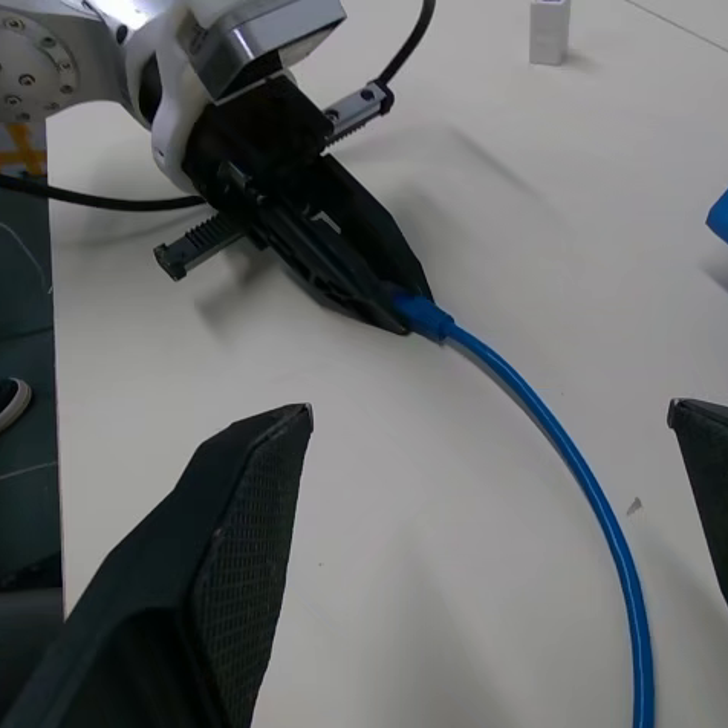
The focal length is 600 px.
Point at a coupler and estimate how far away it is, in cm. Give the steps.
Pixel: (549, 32)
Edge pixels: (529, 32), (568, 32)
Apparent size = 568 − 529 = 39 px
Actual size ≈ 2.1 cm
Distance = focal length × actual size / apparent size = 600 × 2.1 / 39 = 32.3 cm
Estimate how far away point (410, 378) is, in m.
0.220
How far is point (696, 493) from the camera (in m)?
0.096
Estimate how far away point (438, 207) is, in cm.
27.9
